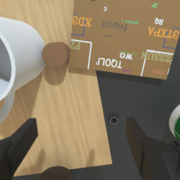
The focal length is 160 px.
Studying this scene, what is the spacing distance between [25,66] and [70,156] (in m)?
0.17

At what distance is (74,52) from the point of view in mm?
186

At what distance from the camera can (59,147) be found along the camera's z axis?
24.4cm

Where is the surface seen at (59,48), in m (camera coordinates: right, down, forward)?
(-0.033, -0.045, 0.166)

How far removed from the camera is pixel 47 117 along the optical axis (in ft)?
0.75

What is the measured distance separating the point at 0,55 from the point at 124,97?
171 mm

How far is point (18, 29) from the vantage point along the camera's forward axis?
14.5 cm

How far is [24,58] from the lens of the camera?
136mm

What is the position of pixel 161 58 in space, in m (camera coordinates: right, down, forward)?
(0.086, -0.038, 0.185)

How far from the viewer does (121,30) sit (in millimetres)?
176

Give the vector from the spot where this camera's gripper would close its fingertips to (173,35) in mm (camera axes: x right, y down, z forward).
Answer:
(101, -89, 62)

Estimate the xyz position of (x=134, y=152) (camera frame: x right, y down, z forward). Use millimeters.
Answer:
(26, 36, 89)

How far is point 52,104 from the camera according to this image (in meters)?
0.22

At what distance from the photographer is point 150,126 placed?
227 mm

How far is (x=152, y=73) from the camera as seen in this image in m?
0.19

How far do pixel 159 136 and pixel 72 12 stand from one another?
0.689 ft

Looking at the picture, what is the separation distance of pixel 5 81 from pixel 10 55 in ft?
0.28

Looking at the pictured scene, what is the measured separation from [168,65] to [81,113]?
0.13 metres

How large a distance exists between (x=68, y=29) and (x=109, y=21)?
51 mm
